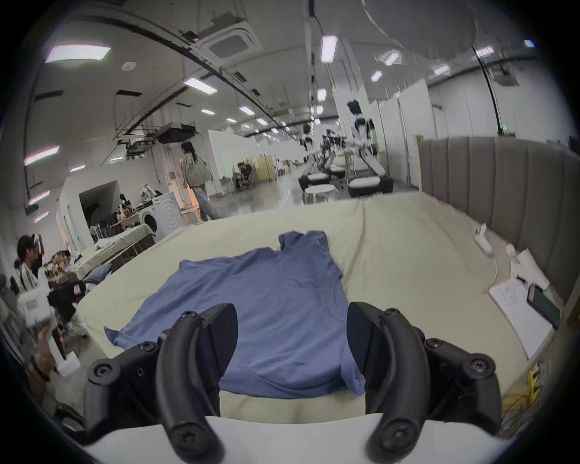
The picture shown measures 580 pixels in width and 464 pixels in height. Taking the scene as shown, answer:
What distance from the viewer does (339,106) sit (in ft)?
15.702

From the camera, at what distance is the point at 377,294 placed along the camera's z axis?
32.8 centimetres

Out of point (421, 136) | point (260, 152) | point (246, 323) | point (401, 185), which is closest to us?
point (246, 323)

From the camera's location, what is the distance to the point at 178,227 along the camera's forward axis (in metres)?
2.742

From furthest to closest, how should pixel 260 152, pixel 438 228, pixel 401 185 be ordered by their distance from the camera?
pixel 260 152, pixel 401 185, pixel 438 228

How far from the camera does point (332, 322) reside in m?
0.275

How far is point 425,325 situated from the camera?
0.217m

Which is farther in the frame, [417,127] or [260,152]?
[260,152]

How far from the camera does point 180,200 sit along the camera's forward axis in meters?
7.096

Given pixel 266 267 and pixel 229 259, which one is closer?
pixel 266 267

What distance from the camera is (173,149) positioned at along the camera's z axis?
6.449m

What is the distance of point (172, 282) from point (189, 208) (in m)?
7.314

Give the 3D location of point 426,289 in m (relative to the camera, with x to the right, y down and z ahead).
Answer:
(0.302, 0.127, 0.286)

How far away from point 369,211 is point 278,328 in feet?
2.304

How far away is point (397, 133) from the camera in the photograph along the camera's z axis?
2.674 meters

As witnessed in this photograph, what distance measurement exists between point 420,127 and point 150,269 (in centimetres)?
351.3

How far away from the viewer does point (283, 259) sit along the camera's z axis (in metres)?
0.534

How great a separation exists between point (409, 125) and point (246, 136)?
7823mm

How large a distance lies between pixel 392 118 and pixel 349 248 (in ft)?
12.253

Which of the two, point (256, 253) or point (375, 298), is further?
point (256, 253)

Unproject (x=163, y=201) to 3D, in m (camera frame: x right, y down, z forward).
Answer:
(-2.162, -0.535, 2.413)

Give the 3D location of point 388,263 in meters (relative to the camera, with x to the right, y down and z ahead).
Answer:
(0.266, 0.085, 0.408)

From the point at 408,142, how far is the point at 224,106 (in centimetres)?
881.6
